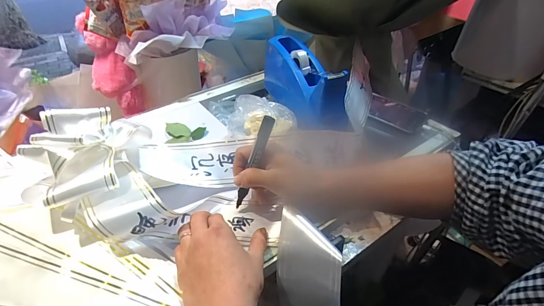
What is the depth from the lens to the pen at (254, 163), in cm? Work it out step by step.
Edges: (270, 116), (237, 208)
Actual size across the line of sight ~ 11.9 cm
Size in the image = sqrt((270 - 237)**2 + (208 - 116)**2) = 98 px
Focal length ~ 290 px
Depth = focal length * actual size / size in the image = 290 * 11.9 / 98 = 35.2 cm
